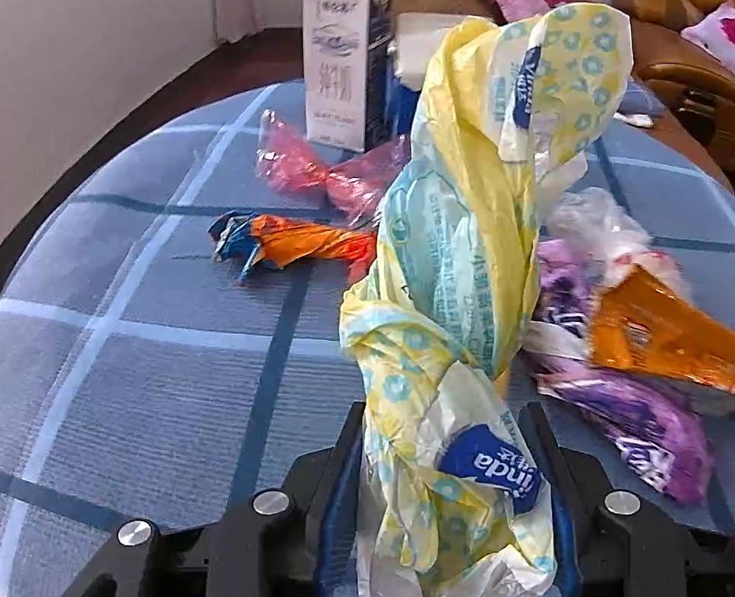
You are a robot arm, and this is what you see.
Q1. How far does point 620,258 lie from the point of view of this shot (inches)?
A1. 8.7 in.

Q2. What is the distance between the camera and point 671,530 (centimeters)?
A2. 5.7 cm.

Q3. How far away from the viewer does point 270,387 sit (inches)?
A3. 8.5 in.

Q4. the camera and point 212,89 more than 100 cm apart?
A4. Yes.

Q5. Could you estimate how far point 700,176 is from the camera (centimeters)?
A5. 33.6 cm.

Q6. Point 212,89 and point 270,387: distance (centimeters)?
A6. 205.3 cm.

